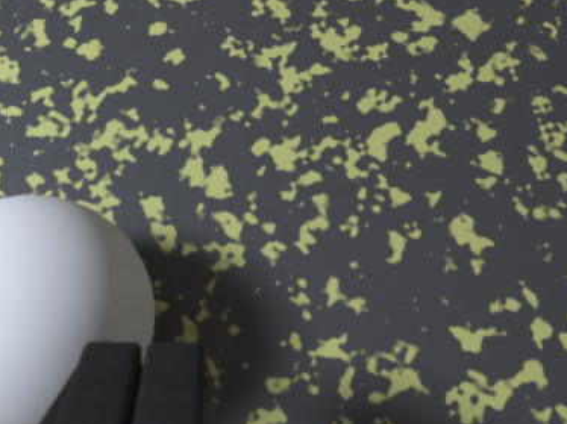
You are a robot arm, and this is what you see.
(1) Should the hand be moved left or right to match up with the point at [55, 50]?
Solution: left
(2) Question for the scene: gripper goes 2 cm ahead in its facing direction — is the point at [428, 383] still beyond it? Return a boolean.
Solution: true
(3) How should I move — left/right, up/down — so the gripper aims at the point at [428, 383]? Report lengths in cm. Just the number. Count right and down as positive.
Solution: (6.4, 2.9)
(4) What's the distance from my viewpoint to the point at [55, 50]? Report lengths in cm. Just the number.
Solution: 17.8
